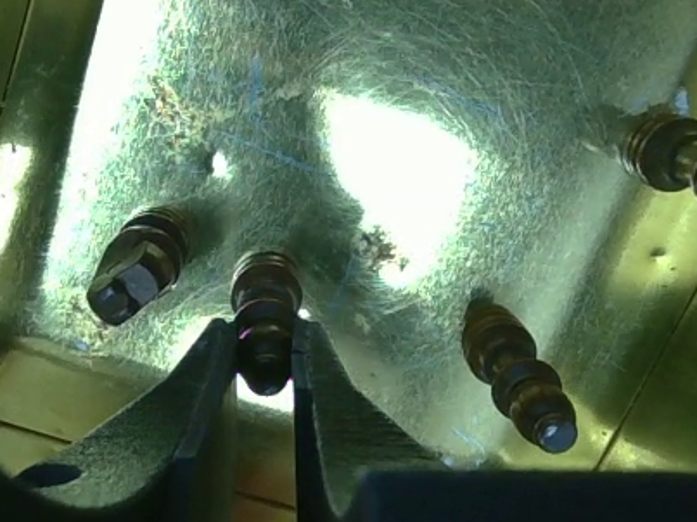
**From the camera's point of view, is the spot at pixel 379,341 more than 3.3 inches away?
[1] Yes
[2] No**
[1]

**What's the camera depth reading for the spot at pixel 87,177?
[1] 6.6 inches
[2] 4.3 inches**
[1]

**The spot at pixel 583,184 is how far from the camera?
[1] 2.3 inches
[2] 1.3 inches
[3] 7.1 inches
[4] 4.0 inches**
[3]

